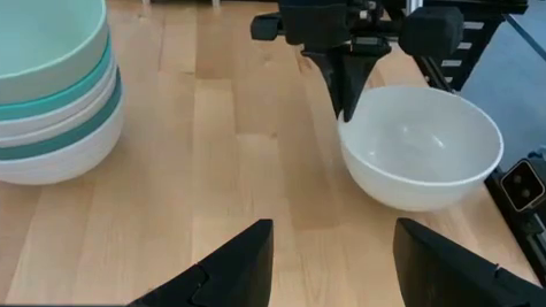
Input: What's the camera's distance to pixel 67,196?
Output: 36.3 centimetres
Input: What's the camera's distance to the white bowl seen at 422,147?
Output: 38.5 centimetres
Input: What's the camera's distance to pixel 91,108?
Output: 29.6 centimetres
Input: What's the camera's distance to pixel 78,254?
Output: 32.5 centimetres
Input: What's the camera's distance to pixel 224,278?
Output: 6.7 centimetres
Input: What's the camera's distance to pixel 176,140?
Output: 41.9 centimetres
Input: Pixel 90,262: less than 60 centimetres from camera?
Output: Yes
